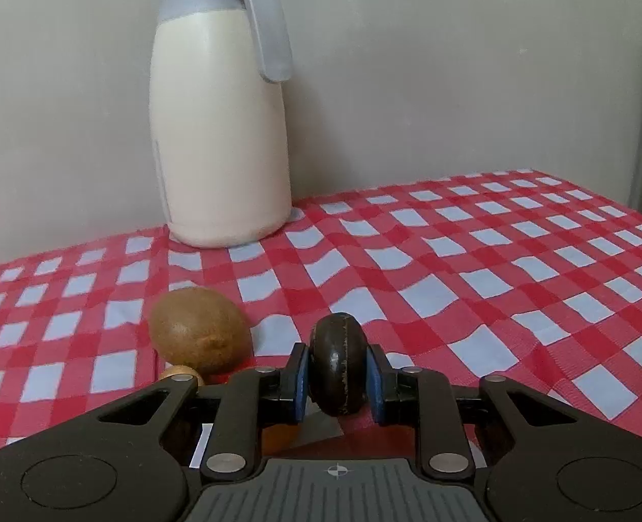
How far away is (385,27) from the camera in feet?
1.336

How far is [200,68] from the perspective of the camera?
0.847 ft

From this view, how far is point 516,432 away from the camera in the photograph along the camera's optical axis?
6.5 cm

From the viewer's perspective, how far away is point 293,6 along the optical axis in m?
0.368

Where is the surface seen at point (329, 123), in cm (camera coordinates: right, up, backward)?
(0.9, 16.7, -44.3)

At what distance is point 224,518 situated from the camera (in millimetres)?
47

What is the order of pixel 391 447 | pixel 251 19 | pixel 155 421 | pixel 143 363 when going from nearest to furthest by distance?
pixel 155 421 → pixel 391 447 → pixel 143 363 → pixel 251 19

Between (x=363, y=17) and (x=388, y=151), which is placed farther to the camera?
(x=388, y=151)

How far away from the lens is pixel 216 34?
0.250 m

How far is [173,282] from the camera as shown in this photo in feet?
0.909

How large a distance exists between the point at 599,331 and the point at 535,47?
1.671 feet

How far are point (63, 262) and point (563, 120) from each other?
0.779m

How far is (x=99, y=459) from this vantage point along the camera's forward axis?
0.182ft

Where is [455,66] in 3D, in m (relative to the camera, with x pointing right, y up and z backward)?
(0.184, 0.270, -0.455)

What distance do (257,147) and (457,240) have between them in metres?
0.191

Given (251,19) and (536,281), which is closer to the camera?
(251,19)

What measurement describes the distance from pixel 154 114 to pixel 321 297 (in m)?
0.210

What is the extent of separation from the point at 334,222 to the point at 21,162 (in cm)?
38.2

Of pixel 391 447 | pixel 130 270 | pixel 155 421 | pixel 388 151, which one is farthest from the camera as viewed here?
pixel 388 151

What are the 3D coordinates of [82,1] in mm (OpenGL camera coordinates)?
(-272, 289, -287)

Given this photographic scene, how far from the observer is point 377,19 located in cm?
40.0

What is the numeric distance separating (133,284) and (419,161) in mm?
393

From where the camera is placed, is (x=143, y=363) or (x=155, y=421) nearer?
(x=155, y=421)
